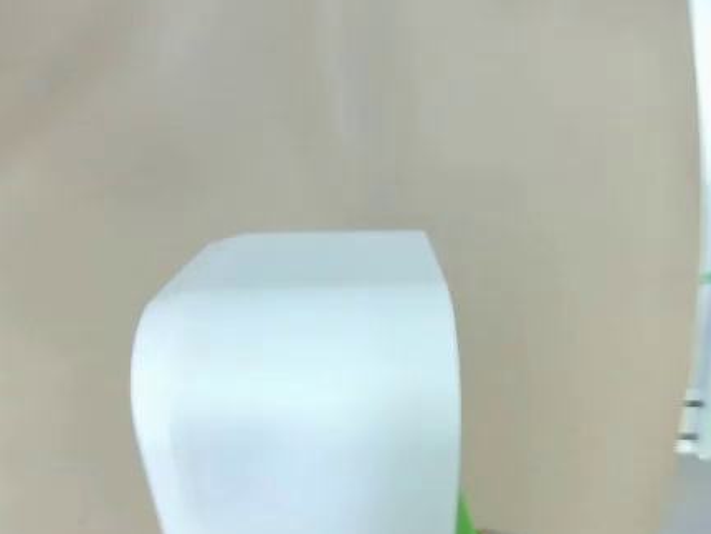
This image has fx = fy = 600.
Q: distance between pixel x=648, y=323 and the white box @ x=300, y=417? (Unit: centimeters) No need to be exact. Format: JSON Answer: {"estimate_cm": 30}
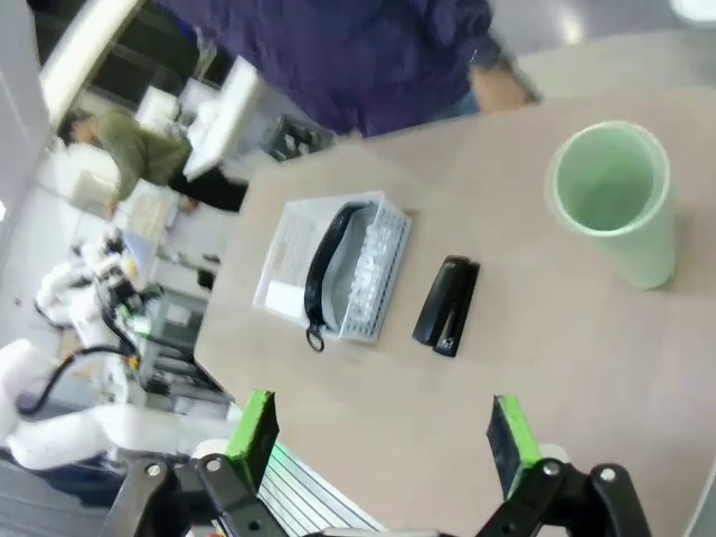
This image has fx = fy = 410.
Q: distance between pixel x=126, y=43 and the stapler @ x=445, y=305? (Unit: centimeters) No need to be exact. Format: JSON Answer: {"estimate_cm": 662}
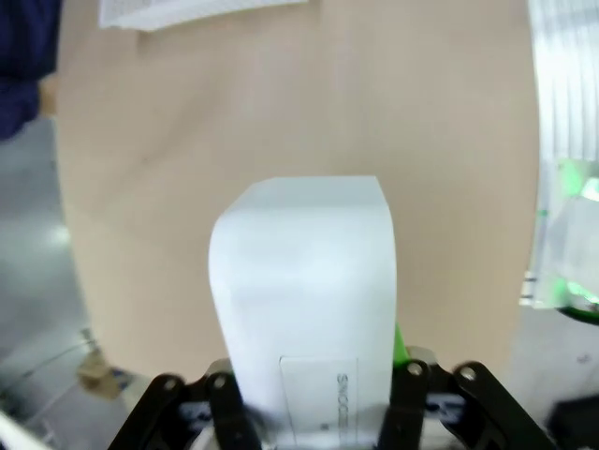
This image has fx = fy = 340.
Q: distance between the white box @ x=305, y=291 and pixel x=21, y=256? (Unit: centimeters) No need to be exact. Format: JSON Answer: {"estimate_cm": 240}
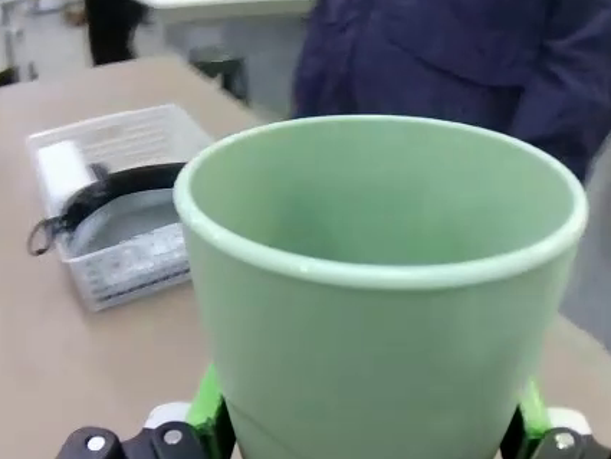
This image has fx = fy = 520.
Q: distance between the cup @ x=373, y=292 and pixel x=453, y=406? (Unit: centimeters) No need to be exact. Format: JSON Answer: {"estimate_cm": 3}
